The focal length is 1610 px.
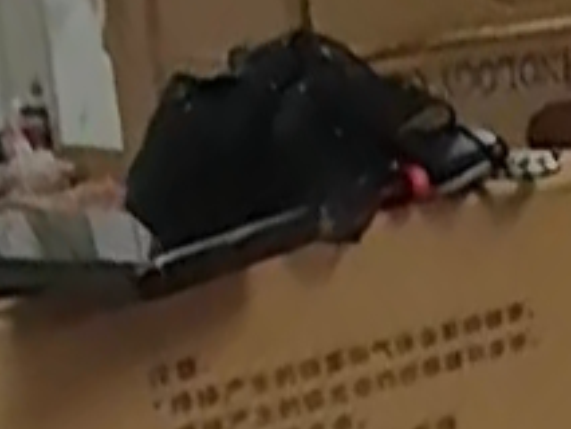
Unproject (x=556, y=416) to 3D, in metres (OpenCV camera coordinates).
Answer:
(0.107, 0.080, 0.630)

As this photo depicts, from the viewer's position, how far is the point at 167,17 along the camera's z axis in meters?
1.09

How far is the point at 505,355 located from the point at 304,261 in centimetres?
9.9

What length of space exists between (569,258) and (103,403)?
0.20 metres

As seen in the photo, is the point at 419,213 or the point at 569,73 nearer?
the point at 419,213

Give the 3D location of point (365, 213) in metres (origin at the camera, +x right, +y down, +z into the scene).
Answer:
(0.029, 0.000, 0.571)

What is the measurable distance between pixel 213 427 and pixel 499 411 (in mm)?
123

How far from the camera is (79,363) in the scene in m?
0.53

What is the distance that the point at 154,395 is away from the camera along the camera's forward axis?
542mm

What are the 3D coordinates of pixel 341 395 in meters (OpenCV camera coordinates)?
(0.020, 0.065, 0.579)

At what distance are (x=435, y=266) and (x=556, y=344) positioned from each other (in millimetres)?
63

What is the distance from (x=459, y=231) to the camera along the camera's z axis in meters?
0.60

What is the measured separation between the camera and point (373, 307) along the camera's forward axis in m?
0.59

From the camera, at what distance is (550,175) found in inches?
23.90

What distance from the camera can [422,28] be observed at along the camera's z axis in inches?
33.56

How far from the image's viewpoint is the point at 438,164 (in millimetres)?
581

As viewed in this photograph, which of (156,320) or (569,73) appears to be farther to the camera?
(569,73)

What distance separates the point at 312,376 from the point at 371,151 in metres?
0.08

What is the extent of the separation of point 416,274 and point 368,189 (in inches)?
1.85

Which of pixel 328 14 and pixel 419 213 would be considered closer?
pixel 419 213

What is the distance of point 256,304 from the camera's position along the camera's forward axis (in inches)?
21.99
